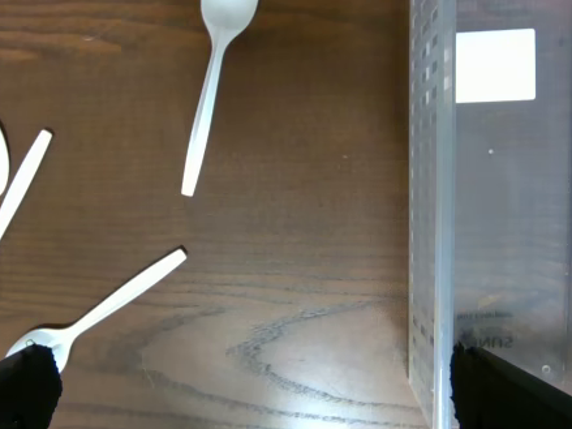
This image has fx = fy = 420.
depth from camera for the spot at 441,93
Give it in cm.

20.9 centimetres

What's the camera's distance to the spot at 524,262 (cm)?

29.3 centimetres

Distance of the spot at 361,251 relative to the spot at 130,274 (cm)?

16.1 centimetres

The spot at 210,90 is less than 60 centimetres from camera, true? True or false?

True

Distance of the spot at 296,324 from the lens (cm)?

29.4 centimetres

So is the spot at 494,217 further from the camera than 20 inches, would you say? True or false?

False

